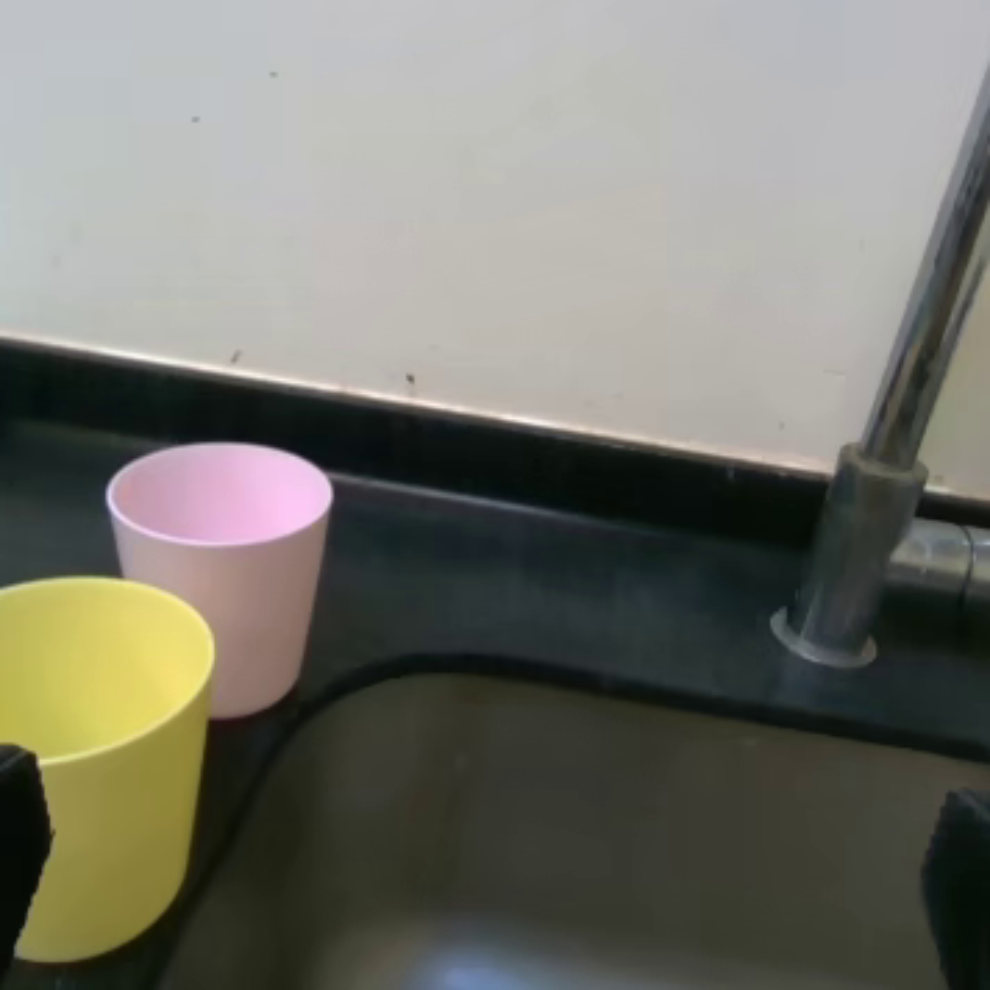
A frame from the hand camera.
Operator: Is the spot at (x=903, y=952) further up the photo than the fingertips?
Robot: no
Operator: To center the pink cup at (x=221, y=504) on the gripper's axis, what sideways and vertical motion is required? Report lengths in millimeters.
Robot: left 103mm, then down 87mm
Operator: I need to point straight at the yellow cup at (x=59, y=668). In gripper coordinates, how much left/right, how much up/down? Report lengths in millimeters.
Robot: left 126mm, then down 91mm
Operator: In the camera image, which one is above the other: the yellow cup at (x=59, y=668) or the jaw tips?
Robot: the yellow cup at (x=59, y=668)
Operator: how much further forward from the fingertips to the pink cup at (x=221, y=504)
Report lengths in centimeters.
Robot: approx. 22.8cm
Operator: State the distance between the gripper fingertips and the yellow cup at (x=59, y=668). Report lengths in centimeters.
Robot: approx. 20.6cm
